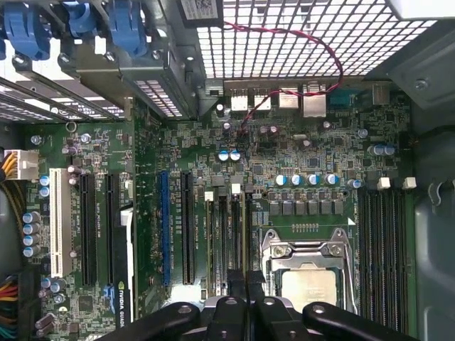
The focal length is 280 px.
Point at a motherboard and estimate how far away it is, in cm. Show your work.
Location: (175, 205)
Edges: (35, 221), (408, 212)
Apparent size = √((408 − 35)² + (221 − 212)²) = 373 px
Actual size ≈ 30.9 cm
Depth = focal length × actual size ÷ apparent size = 280 × 30.9 ÷ 373 = 23.2 cm
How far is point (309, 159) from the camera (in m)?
0.232
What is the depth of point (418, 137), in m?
0.220
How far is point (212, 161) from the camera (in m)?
0.233
